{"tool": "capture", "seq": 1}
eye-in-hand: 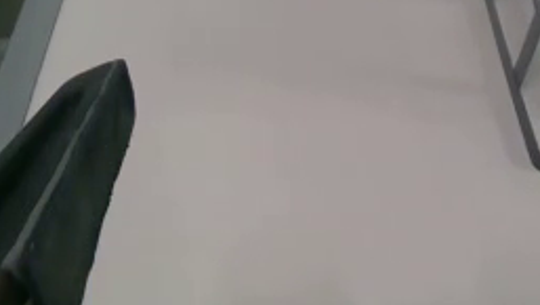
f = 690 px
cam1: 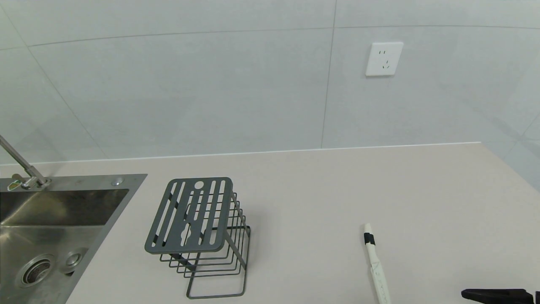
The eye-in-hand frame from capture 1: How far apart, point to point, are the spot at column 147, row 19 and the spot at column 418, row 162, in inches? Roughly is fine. 7
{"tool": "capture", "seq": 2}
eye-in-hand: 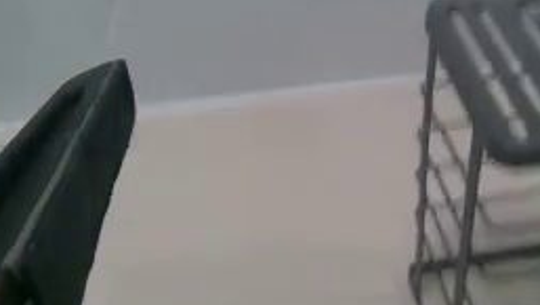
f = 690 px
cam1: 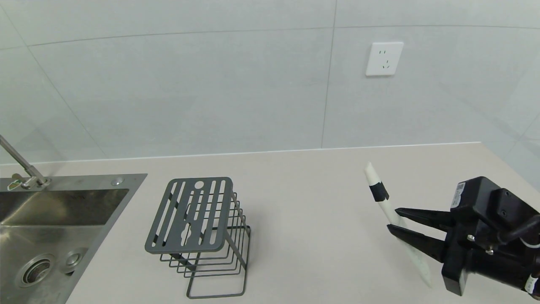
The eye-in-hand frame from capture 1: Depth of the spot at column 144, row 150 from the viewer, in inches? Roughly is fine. 14
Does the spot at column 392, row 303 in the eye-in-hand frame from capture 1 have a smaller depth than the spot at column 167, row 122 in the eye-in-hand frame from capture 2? Yes.
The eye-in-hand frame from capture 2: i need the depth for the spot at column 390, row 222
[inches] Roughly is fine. 22
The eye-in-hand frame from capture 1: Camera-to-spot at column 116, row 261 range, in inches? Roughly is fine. 13
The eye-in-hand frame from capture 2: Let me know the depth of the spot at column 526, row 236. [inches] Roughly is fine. 21
